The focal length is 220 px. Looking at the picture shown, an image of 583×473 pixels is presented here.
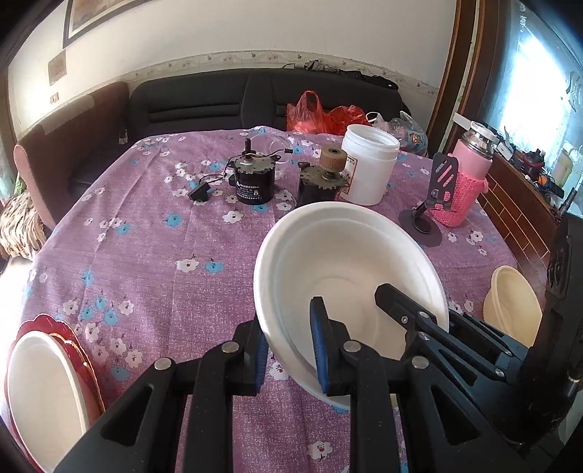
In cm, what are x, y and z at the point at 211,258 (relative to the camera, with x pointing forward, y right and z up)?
(24.5, -9.1, -1.6)

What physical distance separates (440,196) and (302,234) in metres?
0.257

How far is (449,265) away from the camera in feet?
0.873

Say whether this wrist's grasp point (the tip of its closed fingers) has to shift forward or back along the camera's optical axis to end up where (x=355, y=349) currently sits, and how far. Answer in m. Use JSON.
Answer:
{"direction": "back", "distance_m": 0.054}

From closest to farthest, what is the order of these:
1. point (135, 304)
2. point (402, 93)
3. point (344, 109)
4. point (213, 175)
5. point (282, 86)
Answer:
point (135, 304), point (213, 175), point (344, 109), point (282, 86), point (402, 93)

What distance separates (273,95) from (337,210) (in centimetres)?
124.4

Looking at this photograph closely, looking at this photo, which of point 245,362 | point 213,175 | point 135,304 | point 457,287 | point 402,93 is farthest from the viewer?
point 402,93

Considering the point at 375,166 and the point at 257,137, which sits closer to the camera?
the point at 375,166

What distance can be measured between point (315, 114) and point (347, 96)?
0.429m

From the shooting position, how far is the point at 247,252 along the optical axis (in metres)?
0.254

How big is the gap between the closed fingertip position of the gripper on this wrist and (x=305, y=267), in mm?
26

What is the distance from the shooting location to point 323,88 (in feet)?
3.464

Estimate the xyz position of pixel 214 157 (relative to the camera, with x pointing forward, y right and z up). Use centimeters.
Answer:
(39.8, -15.0, 17.2)

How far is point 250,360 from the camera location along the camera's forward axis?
0.075 meters

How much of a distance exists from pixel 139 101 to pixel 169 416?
1644 millimetres

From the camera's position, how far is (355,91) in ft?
3.478

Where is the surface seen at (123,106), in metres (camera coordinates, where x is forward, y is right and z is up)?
(1.018, -1.195, 0.990)

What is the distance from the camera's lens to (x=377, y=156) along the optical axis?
10.56 inches

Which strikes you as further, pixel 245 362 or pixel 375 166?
pixel 375 166

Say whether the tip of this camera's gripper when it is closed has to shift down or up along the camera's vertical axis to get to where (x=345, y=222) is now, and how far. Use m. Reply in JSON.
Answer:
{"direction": "up", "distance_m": 0.050}

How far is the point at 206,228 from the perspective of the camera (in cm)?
27.5

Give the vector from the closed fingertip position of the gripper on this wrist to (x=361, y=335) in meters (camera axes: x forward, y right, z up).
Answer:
(0.013, 0.050, -0.029)

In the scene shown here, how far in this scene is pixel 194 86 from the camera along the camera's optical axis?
1.004m

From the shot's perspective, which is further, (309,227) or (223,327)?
(223,327)

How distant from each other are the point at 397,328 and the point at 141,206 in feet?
1.208

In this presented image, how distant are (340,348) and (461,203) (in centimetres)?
34.7

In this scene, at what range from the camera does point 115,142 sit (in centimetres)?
97.7
